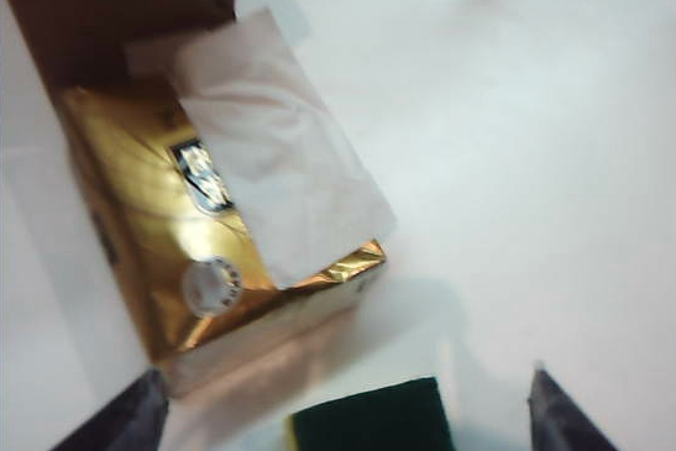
The tissue pack at (208,309) is located 14 cm from the end effector's fingertips.
To aim the arm at the sponge at (397,423), jog it 1 cm right and 14 cm down.
The camera's distance to the sponge at (397,423) comes out to 25 cm.
